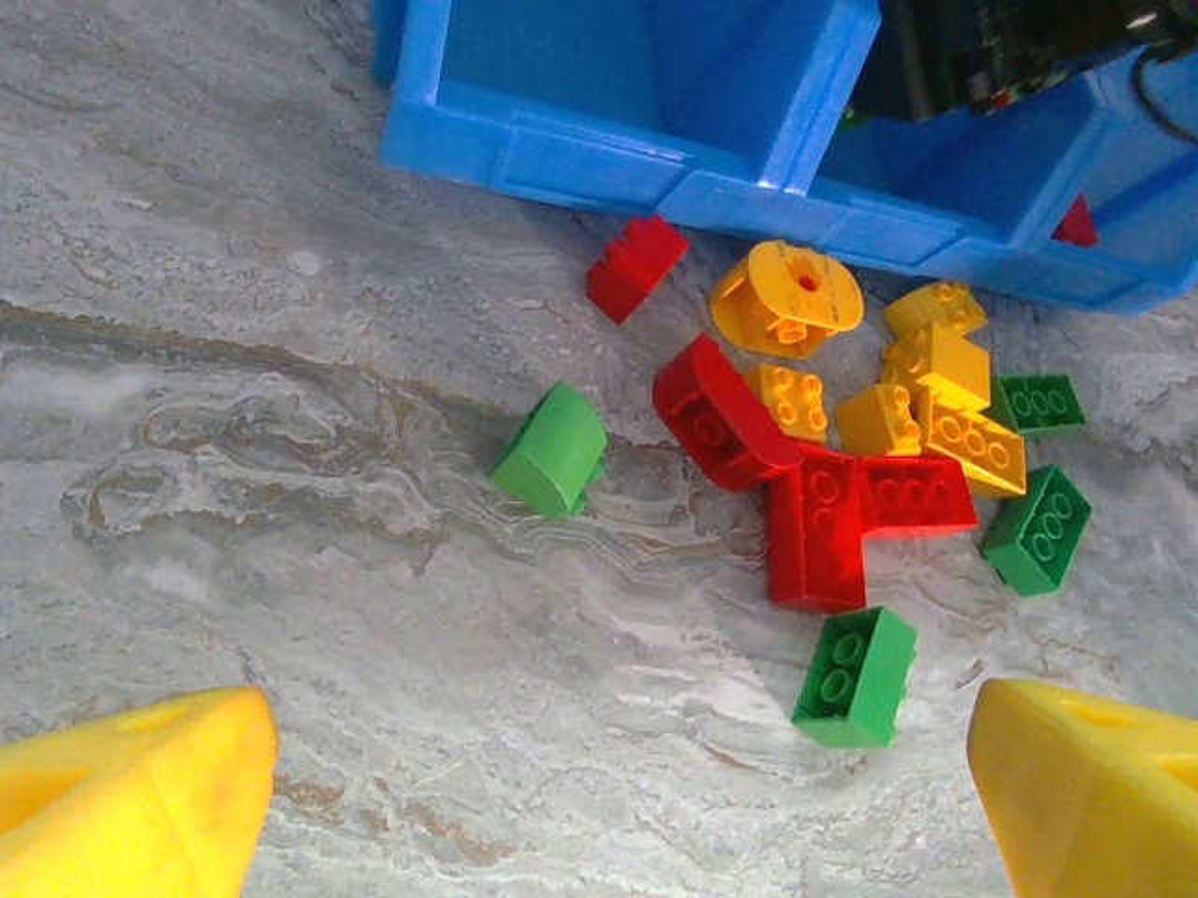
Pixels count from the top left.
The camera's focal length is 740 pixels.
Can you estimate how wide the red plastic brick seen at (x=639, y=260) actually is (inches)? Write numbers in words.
One inch.
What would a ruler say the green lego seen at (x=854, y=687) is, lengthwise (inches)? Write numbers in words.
Two inches.
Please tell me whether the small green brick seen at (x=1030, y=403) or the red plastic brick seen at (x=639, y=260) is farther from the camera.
The small green brick.
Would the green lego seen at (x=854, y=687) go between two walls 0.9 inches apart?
No.
